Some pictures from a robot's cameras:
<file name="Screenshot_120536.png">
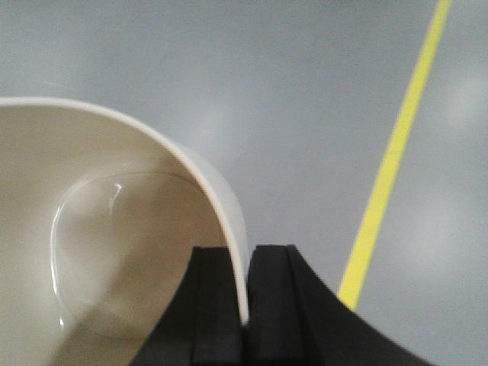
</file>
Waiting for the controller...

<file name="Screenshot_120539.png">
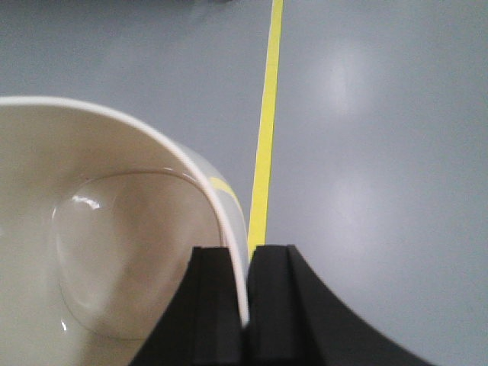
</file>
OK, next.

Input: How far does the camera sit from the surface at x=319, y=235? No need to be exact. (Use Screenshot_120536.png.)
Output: 4 feet
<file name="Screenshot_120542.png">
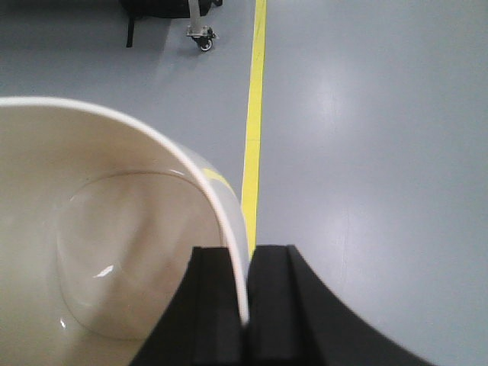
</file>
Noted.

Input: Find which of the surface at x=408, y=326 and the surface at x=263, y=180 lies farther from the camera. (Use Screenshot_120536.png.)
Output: the surface at x=263, y=180
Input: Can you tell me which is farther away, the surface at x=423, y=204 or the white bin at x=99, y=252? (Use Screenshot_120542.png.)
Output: the surface at x=423, y=204
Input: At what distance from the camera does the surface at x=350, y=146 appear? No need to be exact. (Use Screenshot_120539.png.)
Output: 5 feet
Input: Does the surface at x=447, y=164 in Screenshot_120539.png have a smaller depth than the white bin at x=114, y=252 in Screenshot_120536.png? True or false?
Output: false
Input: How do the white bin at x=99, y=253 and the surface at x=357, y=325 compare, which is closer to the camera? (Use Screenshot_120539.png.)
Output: the surface at x=357, y=325
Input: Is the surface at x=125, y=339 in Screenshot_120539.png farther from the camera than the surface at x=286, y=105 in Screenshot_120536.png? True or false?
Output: false
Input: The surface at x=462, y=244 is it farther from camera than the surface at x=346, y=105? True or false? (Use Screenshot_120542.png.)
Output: false
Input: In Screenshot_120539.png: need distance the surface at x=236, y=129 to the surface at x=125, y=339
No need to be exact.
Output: 4 feet
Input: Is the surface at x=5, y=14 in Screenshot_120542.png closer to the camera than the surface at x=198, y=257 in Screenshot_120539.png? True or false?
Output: false
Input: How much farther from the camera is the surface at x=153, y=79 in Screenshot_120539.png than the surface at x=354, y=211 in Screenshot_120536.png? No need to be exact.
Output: 1 foot
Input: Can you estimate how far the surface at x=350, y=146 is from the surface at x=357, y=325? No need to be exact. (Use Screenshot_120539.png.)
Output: 5 feet
